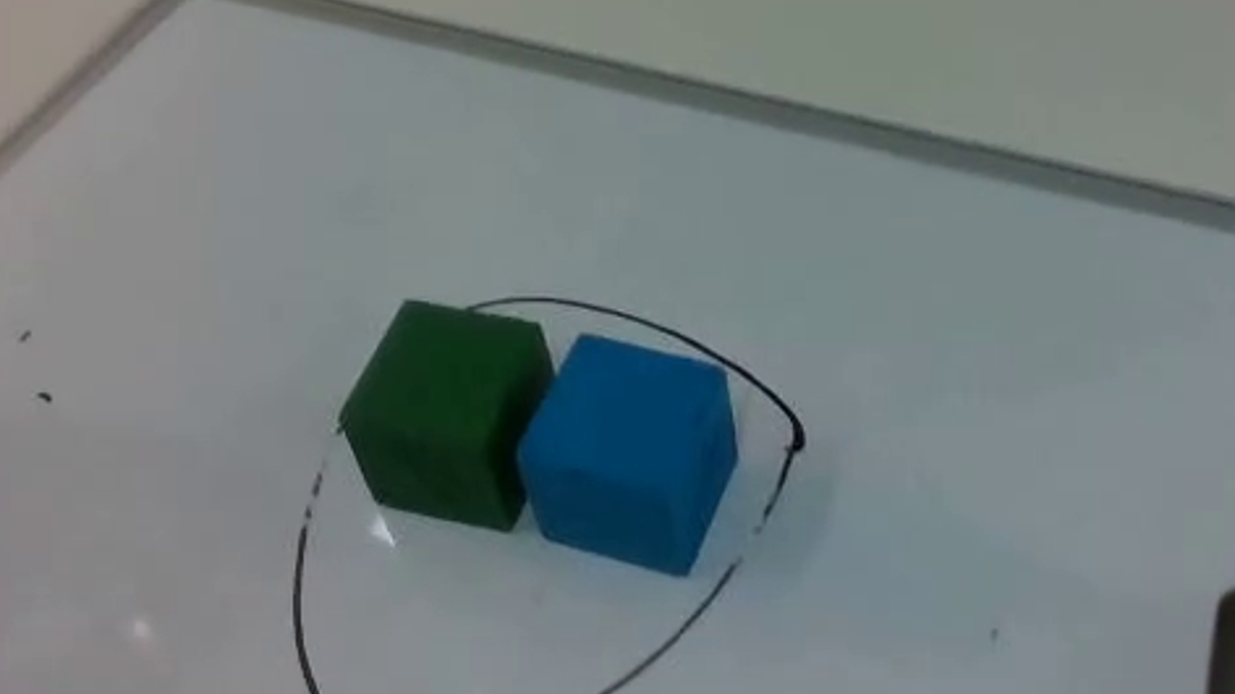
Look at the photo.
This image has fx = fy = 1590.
How wide is the green cube, so I know how far to open the claw? Report lengths in metres.
=> 0.054 metres.
Please tell me the depth of the green cube as seen from the camera. Report lengths in metres.
=> 0.482 metres.
